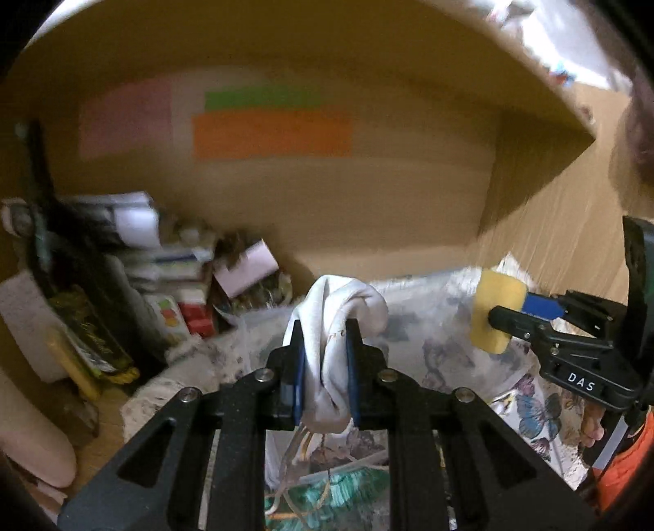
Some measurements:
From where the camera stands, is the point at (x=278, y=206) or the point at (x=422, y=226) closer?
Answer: The point at (x=278, y=206)
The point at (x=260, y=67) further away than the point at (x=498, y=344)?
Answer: Yes
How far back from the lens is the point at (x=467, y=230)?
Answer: ~47.1 centimeters
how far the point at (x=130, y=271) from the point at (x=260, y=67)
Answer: ~26.8 centimeters
